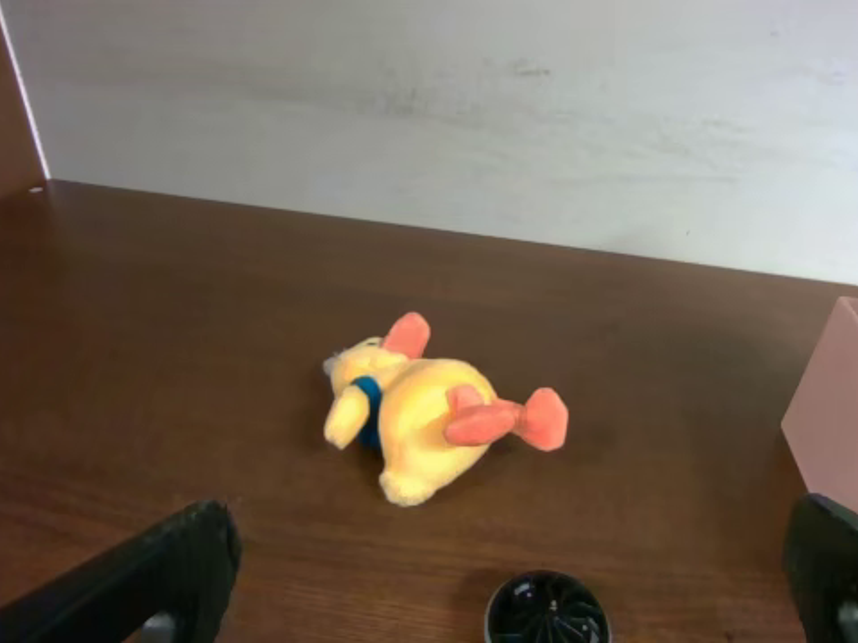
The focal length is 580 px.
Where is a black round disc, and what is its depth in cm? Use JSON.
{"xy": [542, 606], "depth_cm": 24.3}
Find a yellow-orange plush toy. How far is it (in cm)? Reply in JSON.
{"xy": [419, 408], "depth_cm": 29.8}
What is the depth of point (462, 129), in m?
0.570
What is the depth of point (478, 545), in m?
0.291
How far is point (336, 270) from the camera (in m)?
0.527
